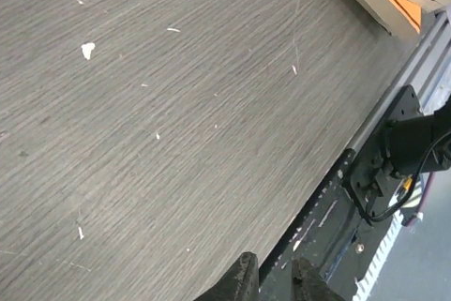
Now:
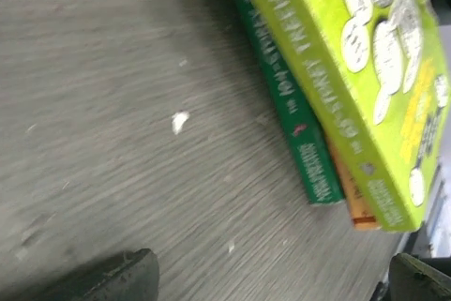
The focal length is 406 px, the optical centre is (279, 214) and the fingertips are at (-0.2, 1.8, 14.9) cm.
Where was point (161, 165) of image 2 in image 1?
[80, 85]
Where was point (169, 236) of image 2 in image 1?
[97, 135]
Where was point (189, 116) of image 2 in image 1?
[96, 44]
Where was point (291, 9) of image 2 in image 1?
out of view
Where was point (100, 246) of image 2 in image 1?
[43, 148]
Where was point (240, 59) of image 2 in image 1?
out of view
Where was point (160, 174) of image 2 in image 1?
[80, 92]
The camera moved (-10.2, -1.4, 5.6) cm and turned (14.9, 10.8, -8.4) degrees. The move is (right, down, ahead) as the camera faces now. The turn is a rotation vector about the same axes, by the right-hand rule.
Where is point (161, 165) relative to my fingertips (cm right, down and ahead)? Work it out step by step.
In image 1: (80, 85)
Lens distortion: small
Without the rotation = (80, 85) rotated by (-14.9, -10.8, 8.4) degrees = (6, 152)
Disparity in x = 6 − 161 = -155 px
Pixels from centre = 6 − 279 = -273 px
Depth = (focal length × move right − pixels from centre × move ahead) / disparity = (406 × (-10.2) − (-273) × 5.6) / (-155) = (-4141.2 − (-1528.8)) / (-155) = -2612.4 / (-155) = 16.9 cm
Right of the camera = (x − centre x) × depth / focal length = (161 − 279) × 16.9 / 406 = -4.9 cm
Down from the camera = (y − centre y) × depth / focal length = (165 − 214) × 16.9 / 406 = -2.0 cm
From the fingertips = (right, down, depth) − fingertips = (-4.9, -2.0, 16.9) − (-0.2, 1.8, 14.9) = (-4.7, -3.8, 2.0) cm
Is that point where the fingertips would close? no
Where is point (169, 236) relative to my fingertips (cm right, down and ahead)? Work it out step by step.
In image 1: (97, 135)
Lens distortion: small
Without the rotation = (97, 135) rotated by (-14.9, -10.8, 8.4) degrees = (9, 205)
Disparity in x = 9 − 169 = -160 px
Pixels from centre = 9 − 279 = -270 px
Depth = (focal length × move right − pixels from centre × move ahead) / disparity = (406 × (-10.2) − (-270) × 5.6) / (-160) = (-4141.2 − (-1512)) / (-160) = -2629.2 / (-160) = 16.4 cm
Right of the camera = (x − centre x) × depth / focal length = (169 − 279) × 16.4 / 406 = -4.4 cm
Down from the camera = (y − centre y) × depth / focal length = (236 − 214) × 16.4 / 406 = 0.9 cm
From the fingertips = (right, down, depth) − fingertips = (-4.4, 0.9, 16.4) − (-0.2, 1.8, 14.9) = (-4.2, -0.9, 1.5) cm
Is that point where the fingertips would close? no
